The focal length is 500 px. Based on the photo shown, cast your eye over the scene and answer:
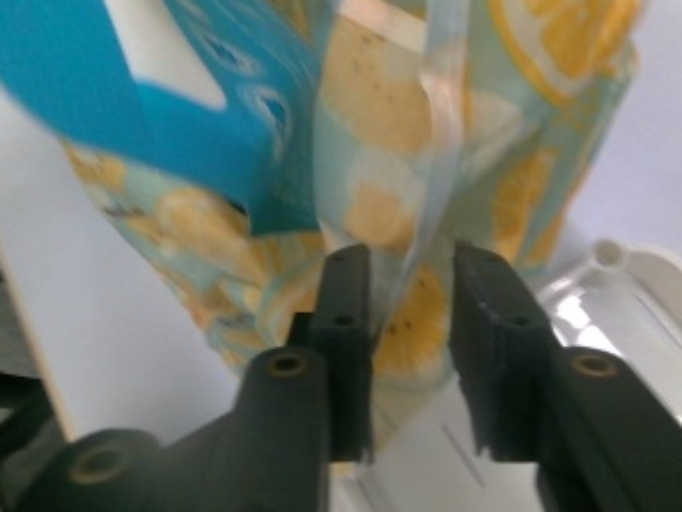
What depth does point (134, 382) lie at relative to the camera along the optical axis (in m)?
0.325

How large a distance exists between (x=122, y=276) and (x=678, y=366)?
33.4 cm

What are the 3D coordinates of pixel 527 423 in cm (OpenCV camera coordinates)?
(2.9, 2.6, 7.6)

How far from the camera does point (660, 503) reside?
4.6 cm

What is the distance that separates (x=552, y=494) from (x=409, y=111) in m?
0.070

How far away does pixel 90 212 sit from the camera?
14.45 inches

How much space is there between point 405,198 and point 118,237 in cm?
29.8

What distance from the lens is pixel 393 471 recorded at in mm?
263

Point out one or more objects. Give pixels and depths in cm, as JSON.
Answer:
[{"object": "pale strap", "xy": [439, 120], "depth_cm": 9.6}]

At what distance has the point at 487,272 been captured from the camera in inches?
3.57

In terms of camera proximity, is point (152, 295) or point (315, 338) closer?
point (315, 338)

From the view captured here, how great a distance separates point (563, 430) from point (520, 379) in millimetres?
12

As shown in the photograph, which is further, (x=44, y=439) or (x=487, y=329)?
(x=44, y=439)

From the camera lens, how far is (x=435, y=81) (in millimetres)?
93

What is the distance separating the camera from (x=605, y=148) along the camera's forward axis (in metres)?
0.268

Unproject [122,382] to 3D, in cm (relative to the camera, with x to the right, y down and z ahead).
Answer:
(-14.0, 8.1, 32.8)

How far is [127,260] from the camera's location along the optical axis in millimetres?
346

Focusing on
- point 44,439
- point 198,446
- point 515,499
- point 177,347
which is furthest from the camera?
point 44,439
